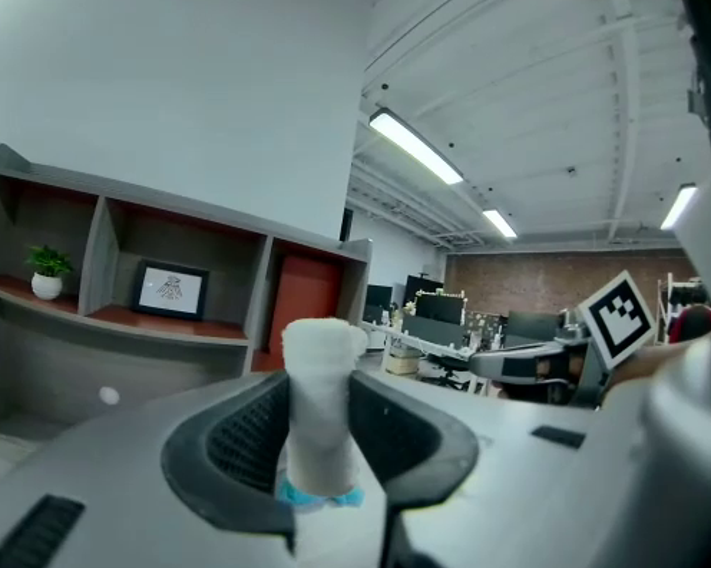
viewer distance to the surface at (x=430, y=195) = 335.4 cm
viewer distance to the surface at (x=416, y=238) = 500.2 cm
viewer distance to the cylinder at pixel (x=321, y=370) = 10.4 cm
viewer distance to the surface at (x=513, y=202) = 306.7 cm
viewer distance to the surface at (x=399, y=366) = 292.1 cm
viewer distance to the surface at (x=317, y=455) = 10.3 cm
